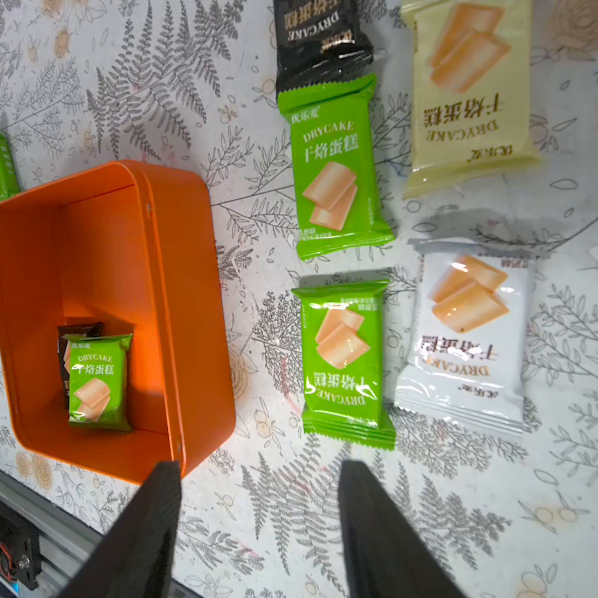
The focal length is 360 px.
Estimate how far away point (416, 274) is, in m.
0.184
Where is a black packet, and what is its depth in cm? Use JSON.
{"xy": [323, 41], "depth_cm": 17.9}
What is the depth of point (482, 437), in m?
0.177
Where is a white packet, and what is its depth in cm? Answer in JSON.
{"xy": [460, 380], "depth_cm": 16.8}
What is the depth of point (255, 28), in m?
0.214
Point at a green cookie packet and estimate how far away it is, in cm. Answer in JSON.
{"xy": [341, 311], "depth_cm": 19.0}
